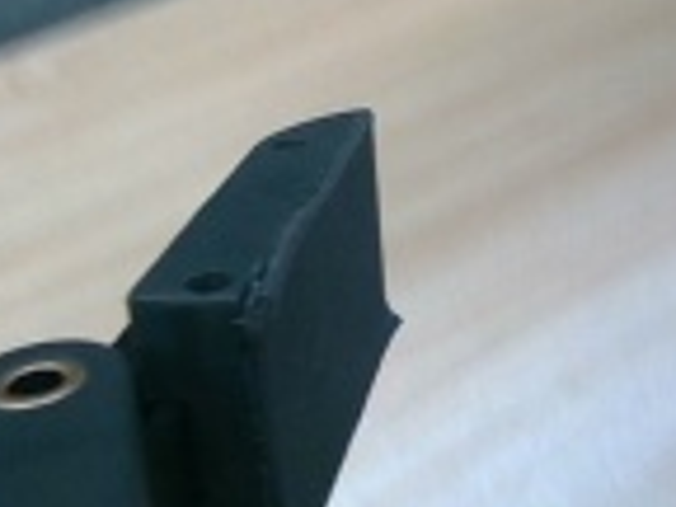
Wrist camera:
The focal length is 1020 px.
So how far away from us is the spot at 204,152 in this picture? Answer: 31.3 cm
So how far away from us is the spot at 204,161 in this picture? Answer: 31.0 cm
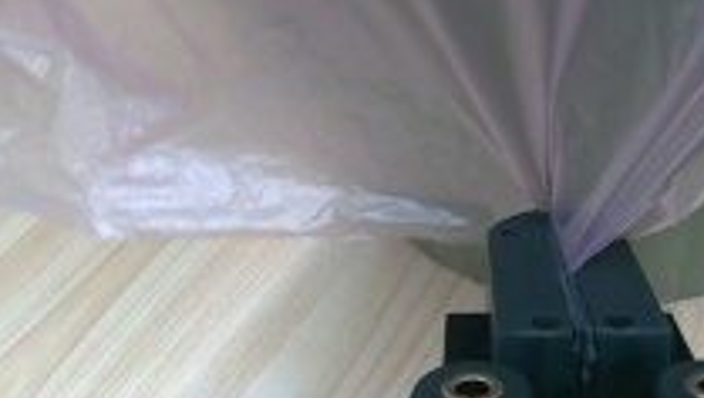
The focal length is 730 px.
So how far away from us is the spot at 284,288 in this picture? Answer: 20.3 cm
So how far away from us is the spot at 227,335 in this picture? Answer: 20.0 cm
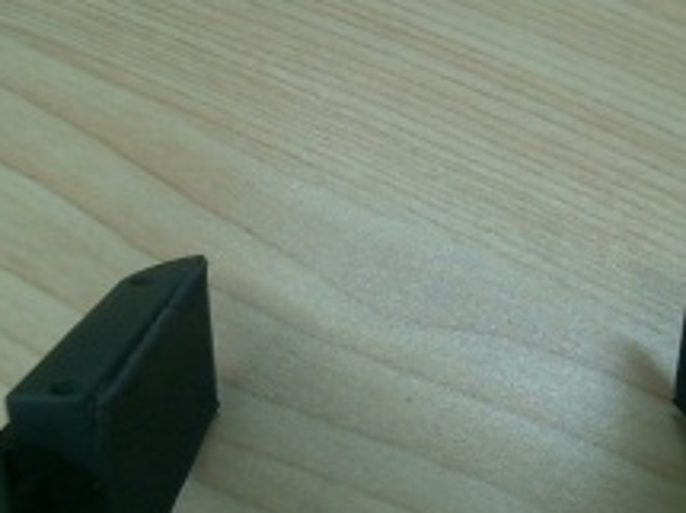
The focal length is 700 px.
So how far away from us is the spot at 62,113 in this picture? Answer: 13.5 cm
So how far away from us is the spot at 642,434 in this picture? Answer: 10.0 cm
